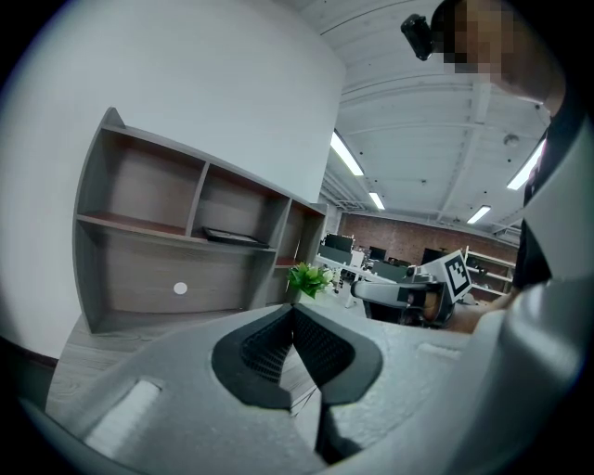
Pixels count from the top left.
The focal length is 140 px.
From this vantage point, how far off is the spot at pixel (269, 179) in centimetres?
59.6 cm
Does the spot at pixel (347, 310) or the spot at pixel (284, 274) sit farther from the camera?
the spot at pixel (347, 310)
From where the camera is, is the spot at pixel (293, 356) the more distant one compared to the spot at pixel (316, 136)?
no
The spot at pixel (273, 143) — depth in centimetres?
56.8 cm
I need to know if the spot at pixel (339, 203) is closer than 300 cm to the camera.
no
